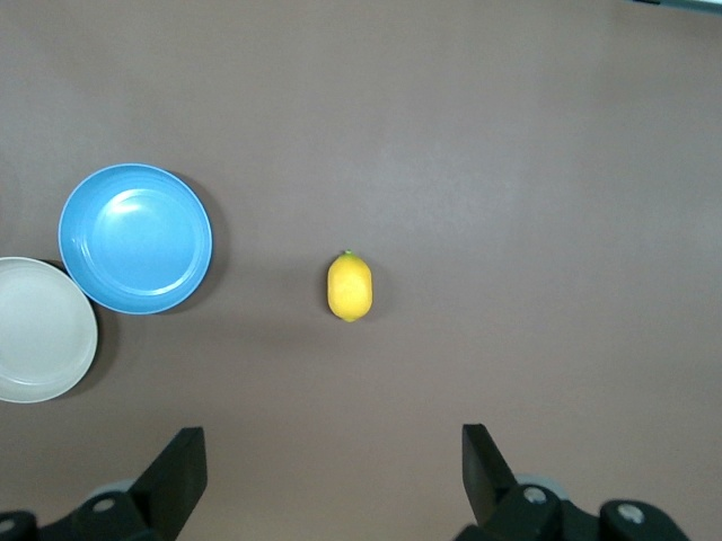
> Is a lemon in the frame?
Yes
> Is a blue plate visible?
Yes
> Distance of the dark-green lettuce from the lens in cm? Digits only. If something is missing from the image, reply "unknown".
unknown
